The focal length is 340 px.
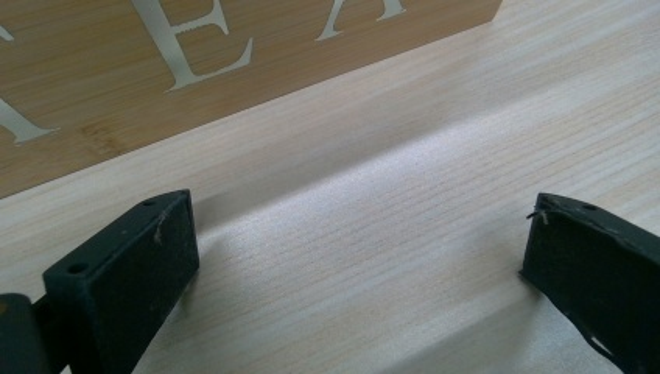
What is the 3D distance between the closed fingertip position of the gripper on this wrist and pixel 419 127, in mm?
35

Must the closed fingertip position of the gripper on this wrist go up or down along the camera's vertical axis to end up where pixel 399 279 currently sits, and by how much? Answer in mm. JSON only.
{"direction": "down", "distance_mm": 18}

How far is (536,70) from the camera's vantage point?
128 millimetres

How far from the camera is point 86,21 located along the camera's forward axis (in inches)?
2.93

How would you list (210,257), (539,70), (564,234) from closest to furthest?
(564,234) < (210,257) < (539,70)

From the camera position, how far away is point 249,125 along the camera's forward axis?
11.7cm

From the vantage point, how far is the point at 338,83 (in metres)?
0.12

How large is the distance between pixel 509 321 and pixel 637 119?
0.292 feet

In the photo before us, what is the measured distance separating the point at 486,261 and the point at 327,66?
8.2cm

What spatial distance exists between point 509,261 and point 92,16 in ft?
0.40

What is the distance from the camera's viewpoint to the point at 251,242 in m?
0.10

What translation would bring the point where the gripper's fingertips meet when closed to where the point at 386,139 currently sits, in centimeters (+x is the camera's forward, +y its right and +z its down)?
(0.1, 1.0, -2.4)

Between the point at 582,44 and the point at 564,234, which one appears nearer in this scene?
the point at 564,234

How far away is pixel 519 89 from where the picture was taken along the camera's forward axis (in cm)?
12.4

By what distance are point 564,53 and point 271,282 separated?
13.9 cm

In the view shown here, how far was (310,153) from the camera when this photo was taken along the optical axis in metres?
0.11

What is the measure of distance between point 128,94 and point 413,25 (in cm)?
9.6

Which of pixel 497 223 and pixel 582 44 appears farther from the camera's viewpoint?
pixel 582 44

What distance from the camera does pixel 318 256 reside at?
0.320 ft

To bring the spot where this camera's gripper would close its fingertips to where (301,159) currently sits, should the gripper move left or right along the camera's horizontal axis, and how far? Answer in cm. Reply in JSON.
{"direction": "left", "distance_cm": 1.9}

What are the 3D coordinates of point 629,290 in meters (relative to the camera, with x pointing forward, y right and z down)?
(0.062, 0.055, 0.019)

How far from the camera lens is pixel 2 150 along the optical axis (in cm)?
9.1

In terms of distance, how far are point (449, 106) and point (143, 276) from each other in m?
0.11

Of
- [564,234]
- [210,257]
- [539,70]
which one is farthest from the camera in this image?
[539,70]

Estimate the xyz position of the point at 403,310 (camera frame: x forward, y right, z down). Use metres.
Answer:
(0.091, 0.020, 0.033)

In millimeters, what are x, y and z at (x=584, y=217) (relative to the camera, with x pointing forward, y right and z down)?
(69, 52, 6)

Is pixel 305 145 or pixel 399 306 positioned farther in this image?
pixel 305 145
